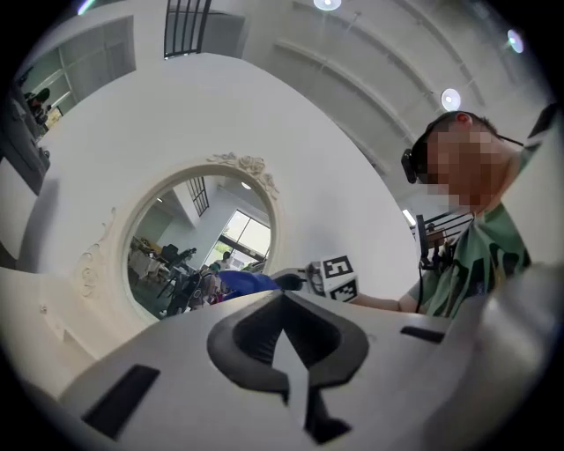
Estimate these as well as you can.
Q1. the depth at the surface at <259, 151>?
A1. around 0.565 m

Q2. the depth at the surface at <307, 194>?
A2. around 0.585 m

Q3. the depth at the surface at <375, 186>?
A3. around 0.980 m

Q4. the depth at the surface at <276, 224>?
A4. around 0.457 m

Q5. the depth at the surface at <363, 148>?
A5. around 3.932 m

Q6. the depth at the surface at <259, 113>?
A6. around 0.696 m

